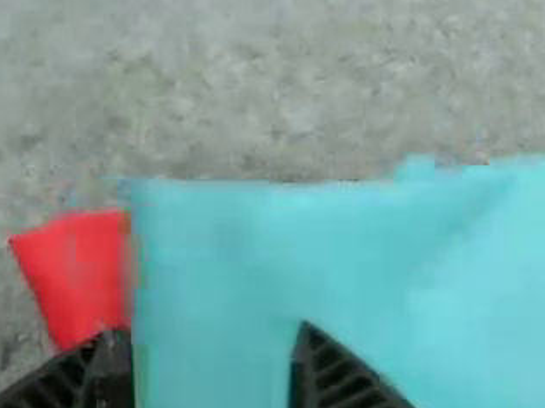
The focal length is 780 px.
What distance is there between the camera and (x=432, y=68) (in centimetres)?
38.1

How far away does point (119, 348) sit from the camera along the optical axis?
12.5 centimetres

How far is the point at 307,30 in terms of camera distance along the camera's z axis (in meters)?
0.349

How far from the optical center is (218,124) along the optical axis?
298 mm

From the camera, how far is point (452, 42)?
398 millimetres

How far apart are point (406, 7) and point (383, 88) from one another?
5.7 cm

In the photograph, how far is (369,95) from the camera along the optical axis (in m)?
0.351

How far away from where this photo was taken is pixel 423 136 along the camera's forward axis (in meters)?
0.358

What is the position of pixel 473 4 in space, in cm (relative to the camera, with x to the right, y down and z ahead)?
(10.1, -10.1, 42.1)

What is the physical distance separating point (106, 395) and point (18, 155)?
0.493 feet

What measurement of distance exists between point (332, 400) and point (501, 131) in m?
0.298

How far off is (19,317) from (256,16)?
0.173 metres

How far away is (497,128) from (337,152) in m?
0.101

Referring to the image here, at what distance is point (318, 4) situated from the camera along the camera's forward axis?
36.1 cm

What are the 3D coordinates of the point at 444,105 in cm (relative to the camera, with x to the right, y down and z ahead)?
(7.7, -4.5, 37.4)

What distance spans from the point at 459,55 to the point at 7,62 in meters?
0.225

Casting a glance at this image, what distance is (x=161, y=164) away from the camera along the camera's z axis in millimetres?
276

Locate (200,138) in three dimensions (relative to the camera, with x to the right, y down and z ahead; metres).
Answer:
(-0.026, -0.024, 0.291)
